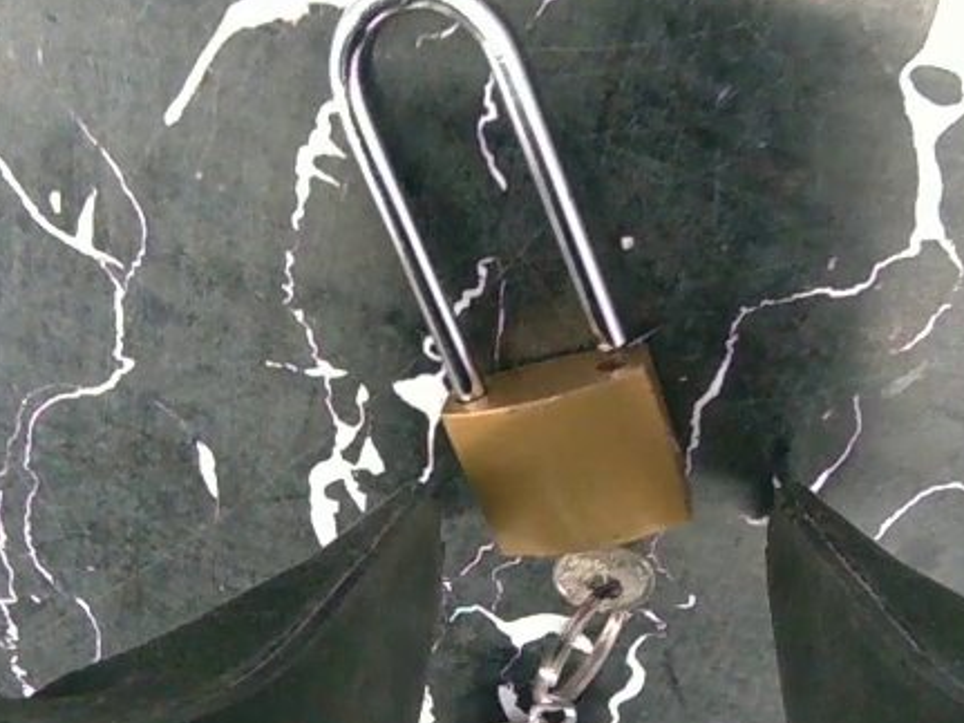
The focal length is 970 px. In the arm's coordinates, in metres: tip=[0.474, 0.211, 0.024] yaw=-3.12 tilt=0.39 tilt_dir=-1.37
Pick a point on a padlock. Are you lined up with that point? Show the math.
Padlock: at (566, 442)
Going straight down, the gripper lands at: (563, 487)
Error right in the image ≈ 0.002 m
Error up in the image ≈ 0.015 m
Image right, in the arm's axes = (cos(yaw), sin(yaw)) = (cos(-3.12), sin(-3.12)) = (-1.000, -0.022)
Image up, in the arm's axes = (-sin(yaw), cos(yaw)) = (0.022, -1.000)
Move = error right × image right + error up × image up = 0.002 × (-1.000, -0.022) + 0.015 × (0.022, -1.000) = (-0.002, -0.015) m
Target = tip + move = (0.474, 0.211) + (-0.002, -0.015) = (0.472, 0.196) m
Length of the move = √((-0.002)² + (-0.015)²) = 0.015 m
Lined up (within 0.02 m)? 0.015 < 0.02, so yes
